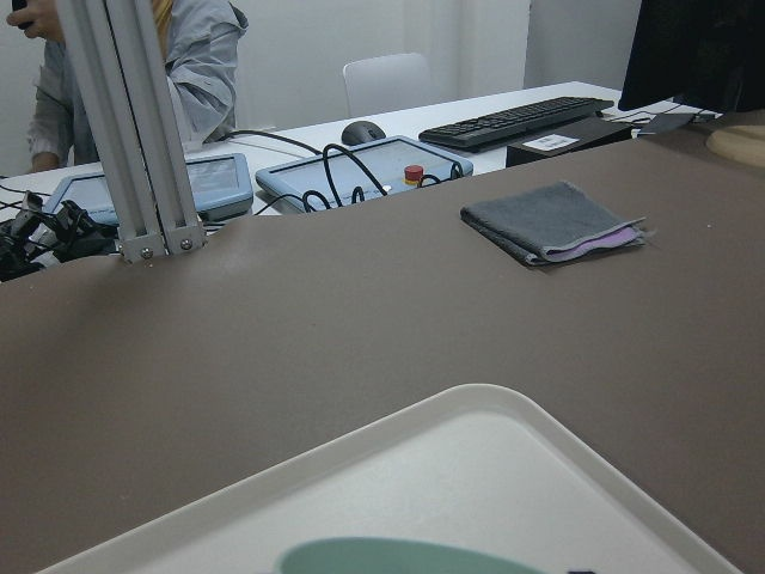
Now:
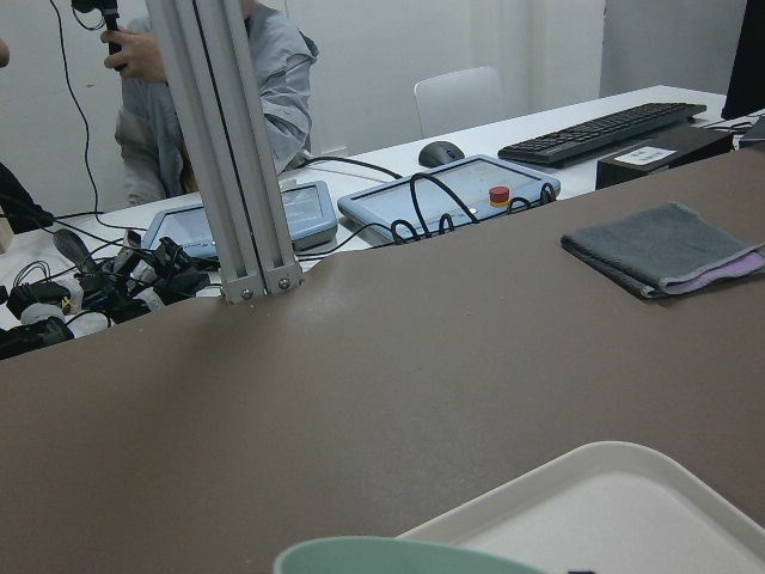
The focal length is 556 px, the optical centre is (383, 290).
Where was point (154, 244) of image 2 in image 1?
[57, 209]
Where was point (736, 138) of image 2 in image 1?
[635, 131]
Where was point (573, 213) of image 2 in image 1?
[474, 189]
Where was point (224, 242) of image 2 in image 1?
[123, 201]
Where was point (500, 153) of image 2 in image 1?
[420, 136]
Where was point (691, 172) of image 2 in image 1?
[586, 157]
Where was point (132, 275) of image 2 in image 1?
[30, 238]
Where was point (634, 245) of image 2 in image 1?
[524, 218]
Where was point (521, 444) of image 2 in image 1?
[399, 389]
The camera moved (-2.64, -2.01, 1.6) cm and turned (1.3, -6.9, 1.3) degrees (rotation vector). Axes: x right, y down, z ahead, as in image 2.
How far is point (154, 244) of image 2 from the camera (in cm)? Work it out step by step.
Match in image 1: (57, 209)
Lens distortion: small
Corrected for the turn = (57, 209) rotated by (-1.3, 6.9, -1.3) degrees = (141, 232)
Parallax in x = 141 − 154 = -13 px
Pixels from centre = 141 − 383 = -242 px
Depth = (focal length × move right − pixels from centre × move ahead) / parallax = (556 × (-2.64) − (-242) × 1.6) / (-13) = (-1467.84 − (-387.2)) / (-13) = -1080.64 / (-13) = 83.1 cm
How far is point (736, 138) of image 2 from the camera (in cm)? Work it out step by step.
Match in image 1: (635, 131)
Lens distortion: small
Corrected for the turn = (635, 131) rotated by (-1.3, 6.9, -1.3) degrees = (715, 128)
Parallax in x = 715 − 736 = -21 px
Pixels from centre = 715 − 383 = 332 px
Depth = (focal length × move right − pixels from centre × move ahead) / parallax = (556 × (-2.64) − 332 × 1.6) / (-21) = (-1467.84 − 531.2) / (-21) = -1999.04 / (-21) = 95.2 cm
